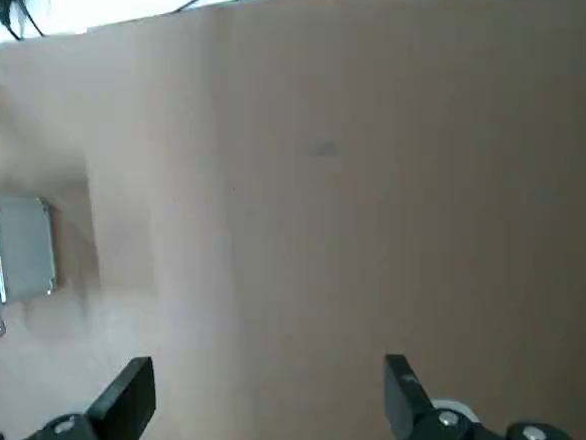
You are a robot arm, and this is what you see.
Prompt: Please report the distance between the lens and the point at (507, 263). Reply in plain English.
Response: The point at (507, 263) sits 0.610m from the camera.

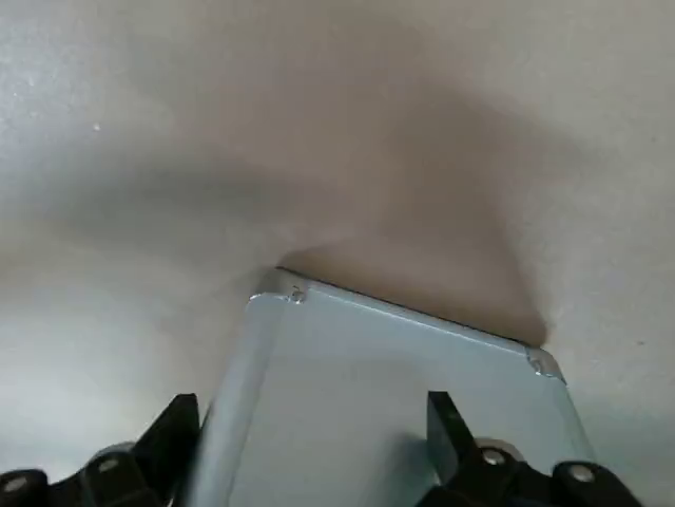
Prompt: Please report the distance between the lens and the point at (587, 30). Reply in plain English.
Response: The point at (587, 30) sits 0.127m from the camera.

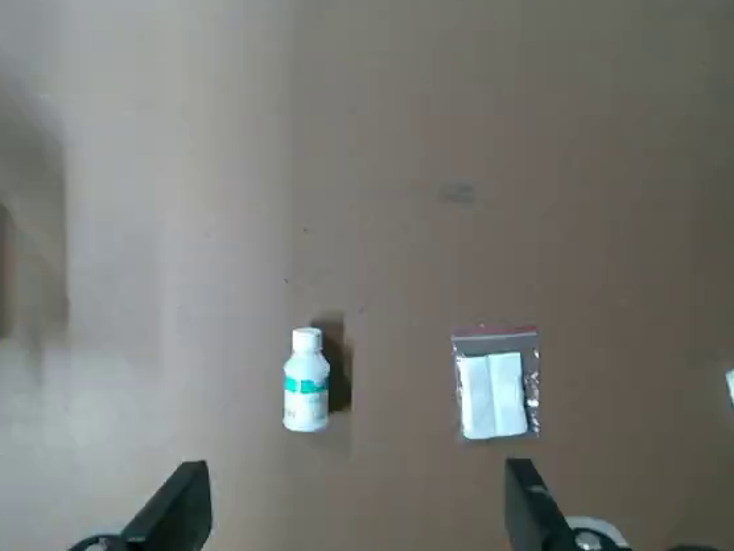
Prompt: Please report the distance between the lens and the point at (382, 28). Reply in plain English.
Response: The point at (382, 28) sits 0.512m from the camera.

